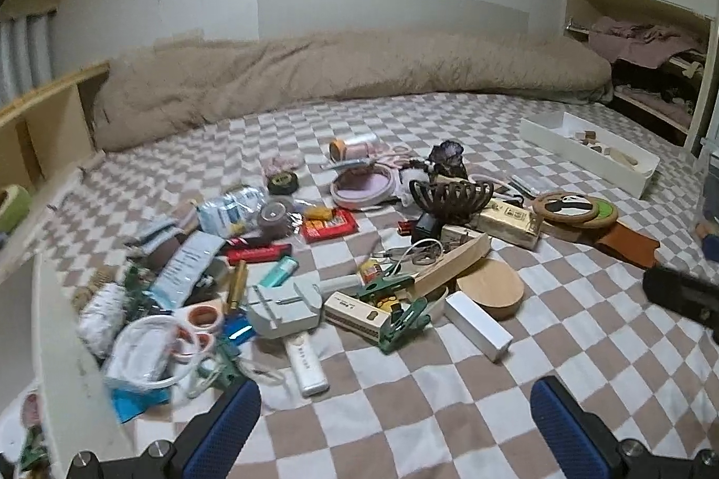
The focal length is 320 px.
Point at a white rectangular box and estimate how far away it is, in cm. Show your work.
Location: (477, 325)
Endpoints: (447, 296), (506, 353)
Size in pixels = √((506 - 447)² + (353 - 296)²) = 82 px
True size ≈ 7.0 cm
Depth = focal length × true size / size in pixels = 320 × 7.0 / 82 = 27.3 cm
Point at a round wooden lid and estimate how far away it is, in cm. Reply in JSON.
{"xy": [493, 282], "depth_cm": 29.7}
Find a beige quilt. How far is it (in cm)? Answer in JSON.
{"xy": [344, 70], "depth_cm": 78.1}
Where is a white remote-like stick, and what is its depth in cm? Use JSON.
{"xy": [305, 366], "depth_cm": 24.0}
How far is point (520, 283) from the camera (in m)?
0.296
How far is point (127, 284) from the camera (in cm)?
26.9
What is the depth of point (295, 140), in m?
0.582
